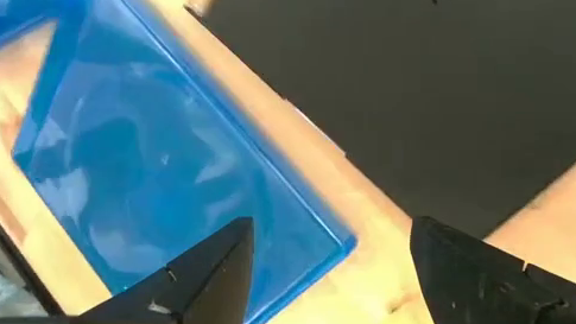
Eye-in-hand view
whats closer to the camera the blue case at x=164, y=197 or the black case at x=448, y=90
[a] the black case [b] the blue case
a
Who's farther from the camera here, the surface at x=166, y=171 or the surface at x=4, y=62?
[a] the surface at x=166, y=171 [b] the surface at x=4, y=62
b
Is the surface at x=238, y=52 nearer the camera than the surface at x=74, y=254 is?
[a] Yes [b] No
a
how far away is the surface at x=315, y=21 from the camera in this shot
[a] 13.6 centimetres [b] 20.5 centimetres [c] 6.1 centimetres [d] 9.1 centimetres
a
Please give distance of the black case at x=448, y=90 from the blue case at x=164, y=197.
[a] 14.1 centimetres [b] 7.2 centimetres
a
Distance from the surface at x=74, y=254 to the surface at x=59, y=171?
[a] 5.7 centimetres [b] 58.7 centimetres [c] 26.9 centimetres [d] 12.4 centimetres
a
